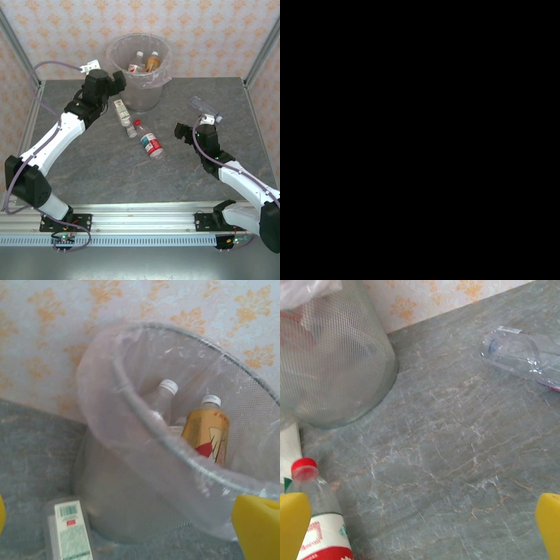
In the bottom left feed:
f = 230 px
Q: Tell me how far the end effector's fingertips are from the brown-amber bottle at column 210, row 433.
A: ~26.2 cm
